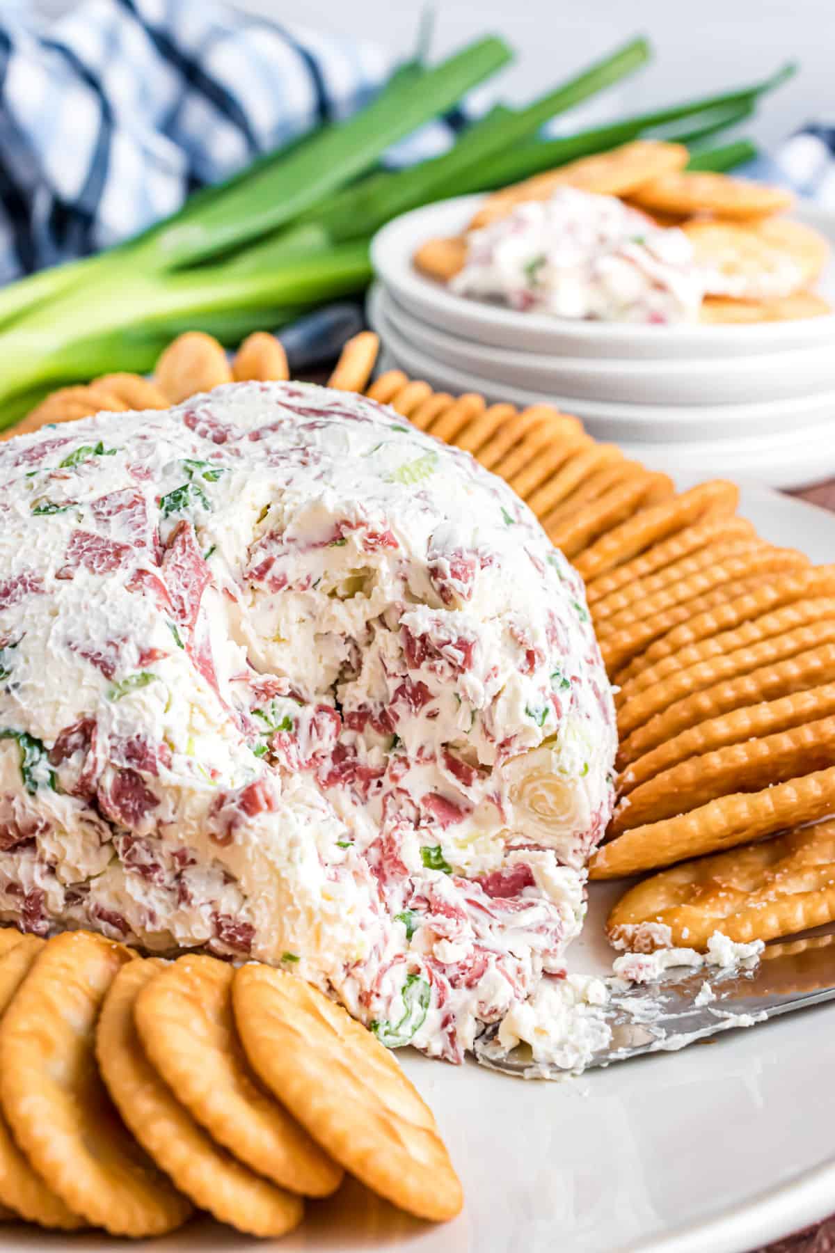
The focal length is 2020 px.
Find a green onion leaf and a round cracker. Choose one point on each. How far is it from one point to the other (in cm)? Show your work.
Green onion leaf: at (410, 1016), depth ≈ 36.0 cm
Round cracker: at (179, 1124), depth ≈ 30.5 cm
Difference in the image plane ≈ 3.5 cm
Depth difference = 36.0 - 30.5 = 5.5 cm
Total distance = sqrt(difference in the image plane^2 + depth difference^2) = sqrt(3.5^2 + 5.5^2) = 6.5 cm
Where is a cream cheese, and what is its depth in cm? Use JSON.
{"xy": [584, 262], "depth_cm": 57.0}
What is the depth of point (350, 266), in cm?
69.5
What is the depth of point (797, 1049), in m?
0.347
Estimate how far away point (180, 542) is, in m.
0.373
